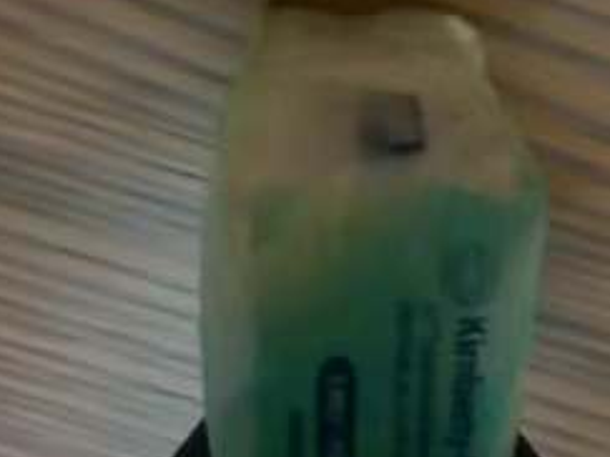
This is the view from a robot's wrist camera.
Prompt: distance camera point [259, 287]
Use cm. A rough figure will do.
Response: approx. 6 cm

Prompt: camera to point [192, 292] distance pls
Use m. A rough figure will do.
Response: approx. 0.12 m

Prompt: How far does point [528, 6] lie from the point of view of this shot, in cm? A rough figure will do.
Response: approx. 9 cm

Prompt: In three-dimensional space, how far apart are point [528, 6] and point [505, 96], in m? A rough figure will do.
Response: approx. 0.01 m

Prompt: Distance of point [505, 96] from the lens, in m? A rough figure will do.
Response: approx. 0.10 m

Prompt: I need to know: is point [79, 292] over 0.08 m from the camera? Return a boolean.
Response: true

